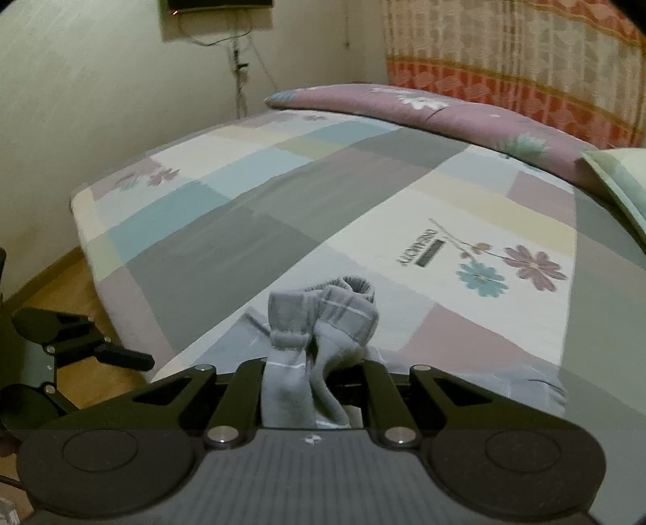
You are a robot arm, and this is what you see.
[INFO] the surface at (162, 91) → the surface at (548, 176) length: 1.790 metres
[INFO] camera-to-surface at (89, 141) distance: 1.083 metres
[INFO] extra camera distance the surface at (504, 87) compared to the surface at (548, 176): 1.020 metres
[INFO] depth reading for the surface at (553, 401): 0.218 metres
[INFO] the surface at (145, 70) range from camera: 1.126 metres
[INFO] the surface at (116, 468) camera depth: 0.037 metres
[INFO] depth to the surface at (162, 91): 1.264 metres
